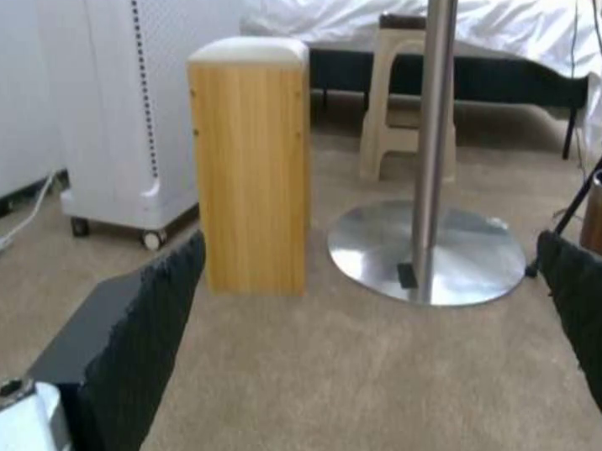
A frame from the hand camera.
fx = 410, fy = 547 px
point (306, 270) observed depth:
41.7 inches
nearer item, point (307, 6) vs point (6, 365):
Point (6, 365)
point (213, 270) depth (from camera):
38.7 inches
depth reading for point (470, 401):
26.9 inches
